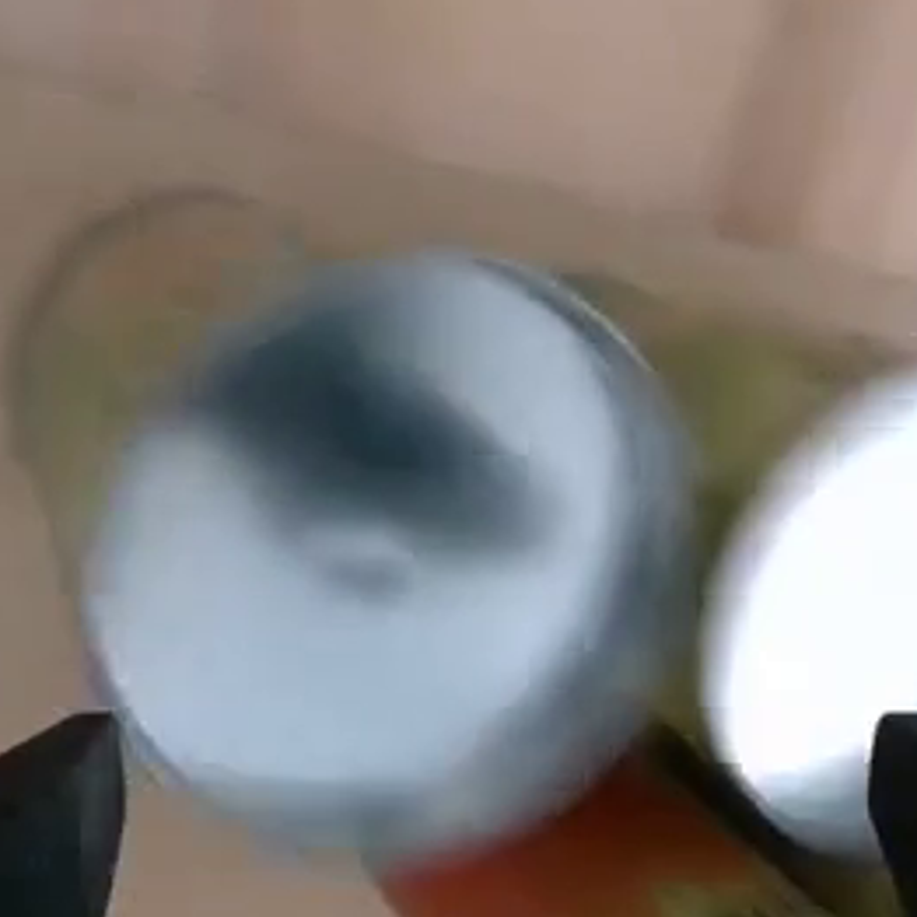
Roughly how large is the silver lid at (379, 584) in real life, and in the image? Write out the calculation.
Real size ~ 6.6 cm
Edges: (328, 843), (445, 257)
Size in the image = sqrt((445 - 328)**2 + (843 - 257)**2) = 598 px
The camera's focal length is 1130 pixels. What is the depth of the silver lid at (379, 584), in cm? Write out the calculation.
Distance = focal length * real size / size in the image = 1130 * 6.6 / 598 = 12.5 cm
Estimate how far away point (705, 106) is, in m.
0.273
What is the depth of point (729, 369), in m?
0.170
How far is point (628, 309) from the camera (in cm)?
21.9
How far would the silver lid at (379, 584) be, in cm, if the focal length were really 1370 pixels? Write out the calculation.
Distance = focal length * real size / size in the image = 1370 * 6.6 / 598 = 15.1 cm
